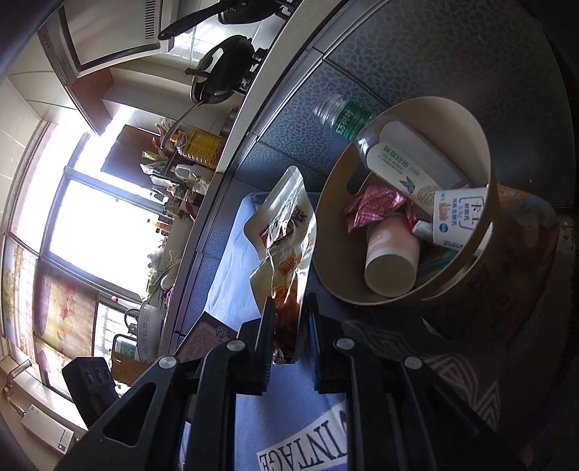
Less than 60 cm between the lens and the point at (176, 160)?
no
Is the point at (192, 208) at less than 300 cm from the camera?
yes
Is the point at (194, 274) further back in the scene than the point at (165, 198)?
no
